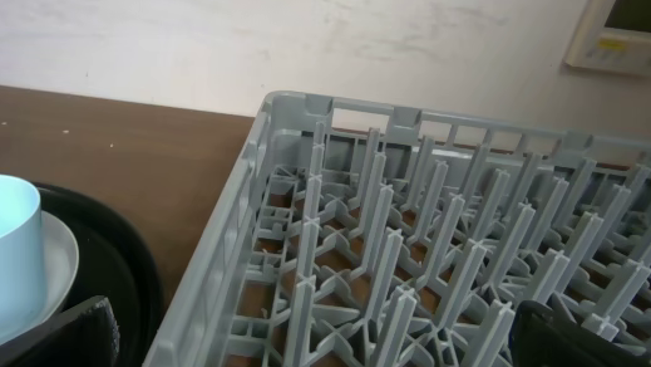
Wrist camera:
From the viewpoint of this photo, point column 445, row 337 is 29.1 cm away.
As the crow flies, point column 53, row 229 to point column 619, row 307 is 42.2 cm.
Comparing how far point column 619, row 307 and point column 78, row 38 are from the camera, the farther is point column 78, row 38.
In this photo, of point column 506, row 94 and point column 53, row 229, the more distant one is point column 506, row 94.
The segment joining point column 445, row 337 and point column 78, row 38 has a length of 59.9 cm.
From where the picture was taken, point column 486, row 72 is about 58.1 cm away.
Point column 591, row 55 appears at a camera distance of 55.7 cm.
